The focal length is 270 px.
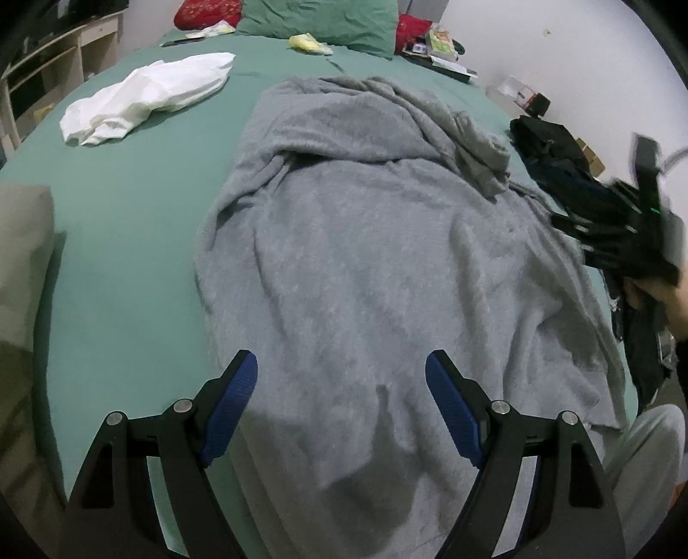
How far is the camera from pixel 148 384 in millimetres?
115

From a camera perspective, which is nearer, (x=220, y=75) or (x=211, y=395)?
(x=211, y=395)

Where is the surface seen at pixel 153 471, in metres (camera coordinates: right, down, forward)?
(-0.104, 0.106, 0.089)

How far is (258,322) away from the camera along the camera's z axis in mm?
142

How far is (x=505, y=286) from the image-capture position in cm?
21.3

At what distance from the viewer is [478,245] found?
219mm

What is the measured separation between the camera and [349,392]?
13.2 cm

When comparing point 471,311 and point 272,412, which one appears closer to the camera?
point 272,412

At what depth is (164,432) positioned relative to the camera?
0.054m

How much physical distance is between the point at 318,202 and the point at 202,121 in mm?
205

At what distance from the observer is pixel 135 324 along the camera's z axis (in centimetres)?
12.9

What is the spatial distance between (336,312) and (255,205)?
0.097 meters

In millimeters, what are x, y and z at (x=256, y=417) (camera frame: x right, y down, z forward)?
(-43, 69, 116)

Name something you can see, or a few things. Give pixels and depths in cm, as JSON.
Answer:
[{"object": "large fluffy grey fleece garment", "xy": [366, 267], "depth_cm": 18.4}, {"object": "green-sheeted bed", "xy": [129, 258], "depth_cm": 14.7}]

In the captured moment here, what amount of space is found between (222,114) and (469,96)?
870mm

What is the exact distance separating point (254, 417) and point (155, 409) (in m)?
0.062

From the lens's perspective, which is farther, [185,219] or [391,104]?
[391,104]

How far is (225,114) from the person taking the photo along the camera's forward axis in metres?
0.262
